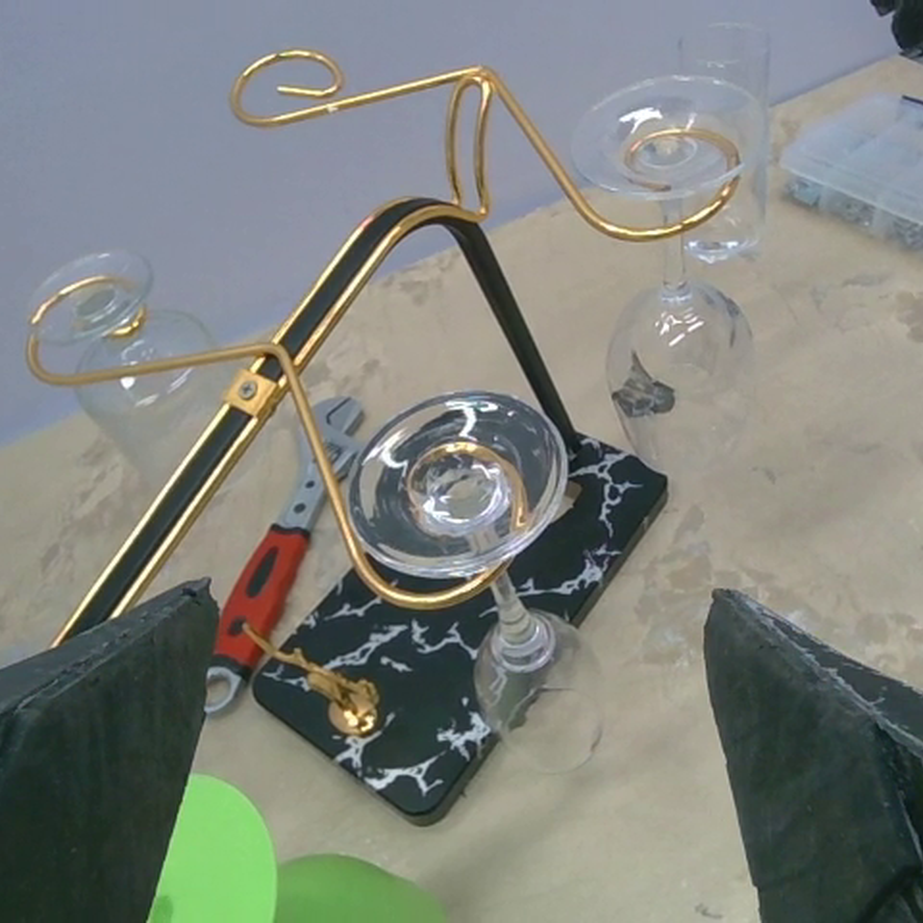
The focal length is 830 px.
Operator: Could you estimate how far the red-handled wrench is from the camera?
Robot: 0.530 metres
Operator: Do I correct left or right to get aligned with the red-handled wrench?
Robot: Left
